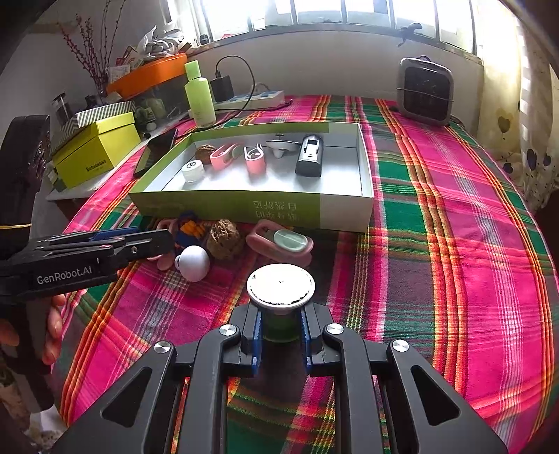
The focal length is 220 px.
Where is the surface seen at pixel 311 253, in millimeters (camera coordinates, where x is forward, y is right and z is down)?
(156, 24, 14)

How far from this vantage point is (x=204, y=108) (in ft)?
1.23

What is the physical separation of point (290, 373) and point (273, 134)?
0.26 metres

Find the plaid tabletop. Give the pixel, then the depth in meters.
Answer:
(454, 244), 0.136 meters

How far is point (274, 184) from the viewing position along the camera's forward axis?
0.22m

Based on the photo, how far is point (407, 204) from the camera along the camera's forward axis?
6.83 inches

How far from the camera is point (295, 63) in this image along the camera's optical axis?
478mm

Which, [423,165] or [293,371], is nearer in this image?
[293,371]

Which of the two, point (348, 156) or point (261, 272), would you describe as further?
point (348, 156)

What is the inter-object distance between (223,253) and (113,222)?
0.21 meters

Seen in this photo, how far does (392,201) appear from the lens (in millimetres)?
179

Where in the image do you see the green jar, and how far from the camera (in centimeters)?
(280, 323), 9.9 centimeters

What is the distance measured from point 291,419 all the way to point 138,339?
12.1 centimetres

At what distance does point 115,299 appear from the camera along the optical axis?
149 mm

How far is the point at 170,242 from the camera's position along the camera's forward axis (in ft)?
0.50

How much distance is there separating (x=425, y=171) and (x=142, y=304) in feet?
1.05

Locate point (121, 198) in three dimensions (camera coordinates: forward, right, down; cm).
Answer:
(26.9, -24.4, -5.6)

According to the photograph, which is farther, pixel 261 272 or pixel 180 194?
pixel 180 194

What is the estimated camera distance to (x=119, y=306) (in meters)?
0.14
